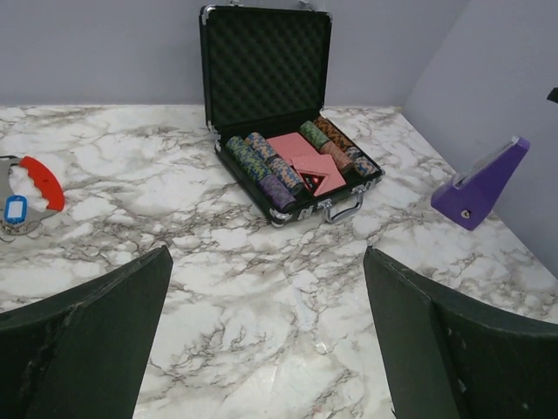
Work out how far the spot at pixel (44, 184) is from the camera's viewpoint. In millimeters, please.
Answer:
496
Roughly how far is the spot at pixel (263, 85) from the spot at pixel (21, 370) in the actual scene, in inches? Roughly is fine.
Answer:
26
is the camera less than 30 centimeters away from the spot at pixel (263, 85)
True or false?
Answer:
False.
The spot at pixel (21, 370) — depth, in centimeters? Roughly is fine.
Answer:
6
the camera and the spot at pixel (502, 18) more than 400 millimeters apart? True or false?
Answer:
True.
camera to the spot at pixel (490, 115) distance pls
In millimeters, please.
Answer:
838
